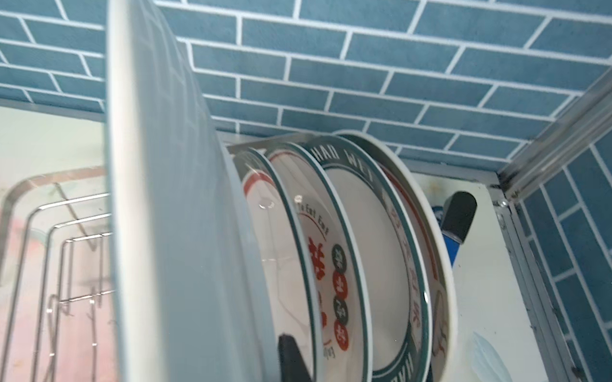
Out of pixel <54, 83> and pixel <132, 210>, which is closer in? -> pixel <132, 210>
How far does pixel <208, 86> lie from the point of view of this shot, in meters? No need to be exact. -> 0.43 m
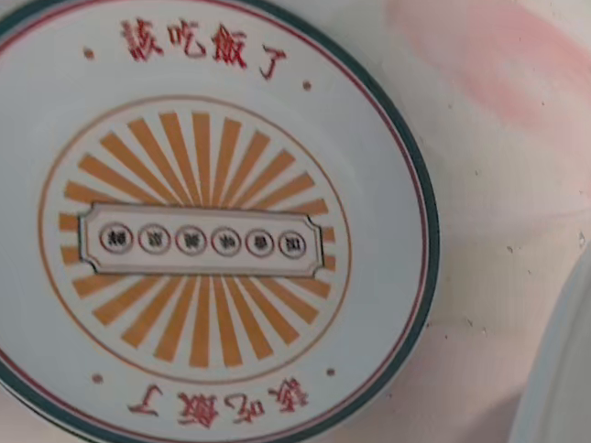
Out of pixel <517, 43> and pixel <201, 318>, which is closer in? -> pixel <201, 318>
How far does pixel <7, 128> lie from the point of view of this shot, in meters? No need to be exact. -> 0.27 m
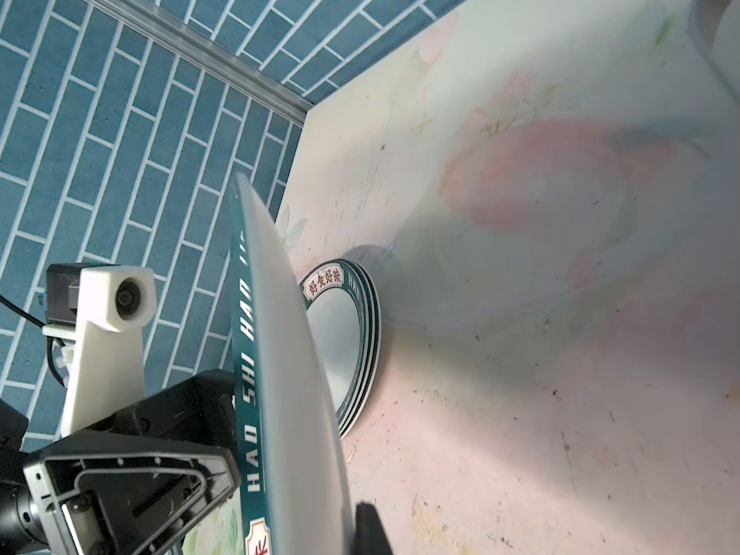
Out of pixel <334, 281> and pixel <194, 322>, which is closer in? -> pixel <334, 281>
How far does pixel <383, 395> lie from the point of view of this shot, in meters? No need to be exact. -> 0.33 m
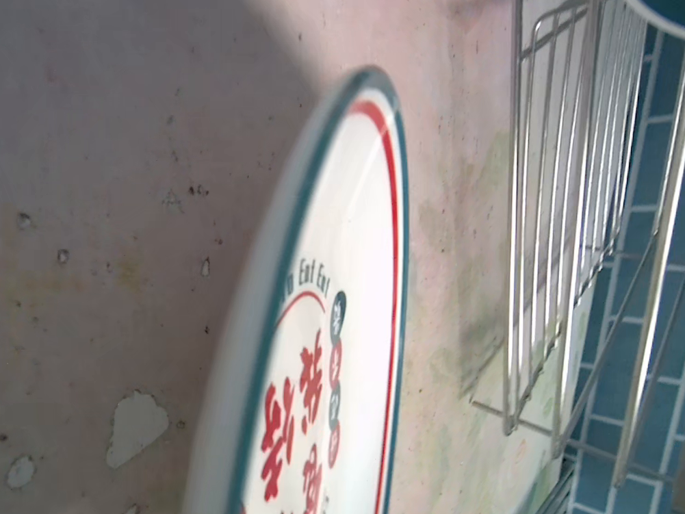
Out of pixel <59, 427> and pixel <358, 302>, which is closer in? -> pixel <59, 427>
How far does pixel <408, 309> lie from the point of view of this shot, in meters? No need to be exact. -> 0.24 m
